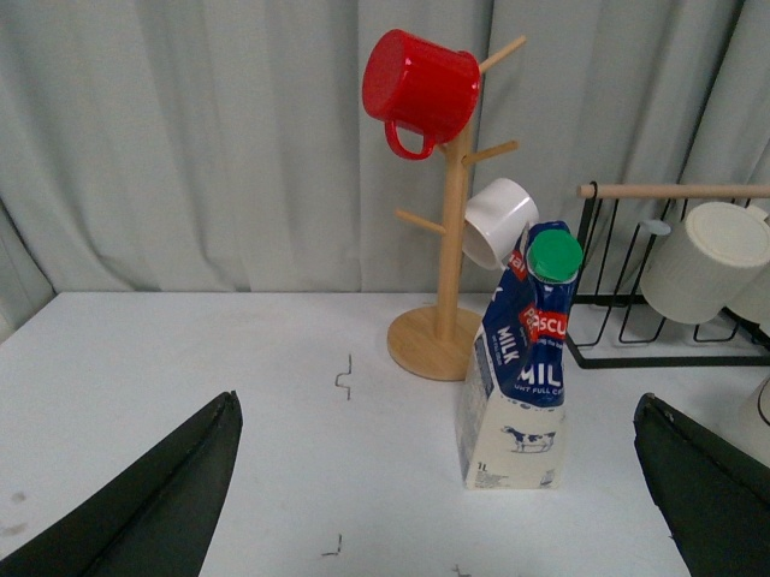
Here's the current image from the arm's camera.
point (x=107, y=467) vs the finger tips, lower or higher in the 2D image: lower
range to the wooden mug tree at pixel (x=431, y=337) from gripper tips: 43 cm
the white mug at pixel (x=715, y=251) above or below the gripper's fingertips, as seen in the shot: above
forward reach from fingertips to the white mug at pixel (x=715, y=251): 29 cm
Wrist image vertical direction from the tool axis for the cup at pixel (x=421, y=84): up
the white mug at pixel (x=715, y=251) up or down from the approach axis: down
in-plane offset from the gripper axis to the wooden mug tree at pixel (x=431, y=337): 4 cm to the right, 23 cm down
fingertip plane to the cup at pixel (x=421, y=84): 30 cm
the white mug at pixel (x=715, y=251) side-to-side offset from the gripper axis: 27 cm to the right
